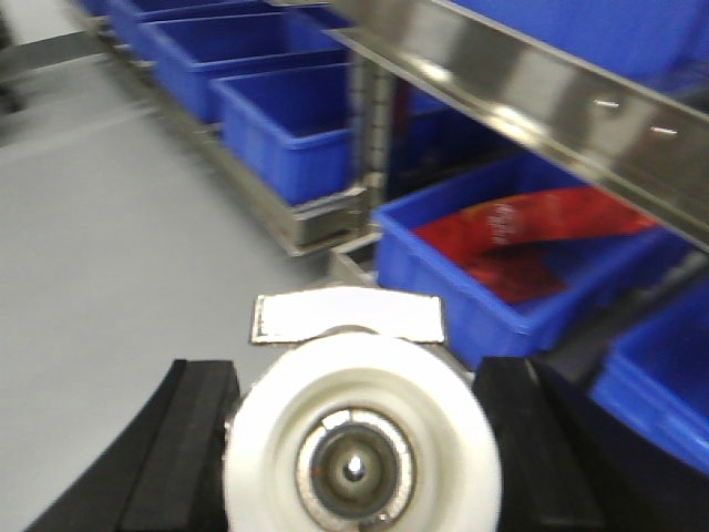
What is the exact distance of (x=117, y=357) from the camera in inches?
53.40

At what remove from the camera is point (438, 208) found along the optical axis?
111.8cm

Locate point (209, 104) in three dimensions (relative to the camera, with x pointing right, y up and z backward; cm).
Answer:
(-37.9, 37.5, -144.3)

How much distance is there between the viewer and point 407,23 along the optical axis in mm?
753

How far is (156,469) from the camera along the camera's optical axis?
8.8 cm

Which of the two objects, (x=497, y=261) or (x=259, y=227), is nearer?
(x=497, y=261)

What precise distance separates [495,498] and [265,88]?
139.3cm

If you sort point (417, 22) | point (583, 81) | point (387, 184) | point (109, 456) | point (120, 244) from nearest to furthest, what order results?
1. point (109, 456)
2. point (583, 81)
3. point (417, 22)
4. point (387, 184)
5. point (120, 244)

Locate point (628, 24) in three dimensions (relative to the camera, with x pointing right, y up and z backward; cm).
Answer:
(25.7, 20.9, -51.9)

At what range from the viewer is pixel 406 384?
109 millimetres

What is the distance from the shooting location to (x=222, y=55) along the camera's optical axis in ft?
5.590

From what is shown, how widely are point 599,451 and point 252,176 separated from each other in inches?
49.51

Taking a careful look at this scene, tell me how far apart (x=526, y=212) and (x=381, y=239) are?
32.8 centimetres

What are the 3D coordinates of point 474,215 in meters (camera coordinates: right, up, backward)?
(0.253, 0.068, -1.155)

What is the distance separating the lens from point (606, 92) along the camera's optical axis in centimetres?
53.8

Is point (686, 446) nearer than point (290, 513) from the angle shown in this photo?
No

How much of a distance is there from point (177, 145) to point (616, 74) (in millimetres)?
1658

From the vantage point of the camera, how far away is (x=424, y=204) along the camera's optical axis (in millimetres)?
1084

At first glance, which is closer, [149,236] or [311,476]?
[311,476]

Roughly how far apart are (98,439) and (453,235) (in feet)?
2.940

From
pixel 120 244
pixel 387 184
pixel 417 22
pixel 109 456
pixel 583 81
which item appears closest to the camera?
pixel 109 456

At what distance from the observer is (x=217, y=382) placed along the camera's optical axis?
113 millimetres

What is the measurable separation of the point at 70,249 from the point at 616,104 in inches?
59.77
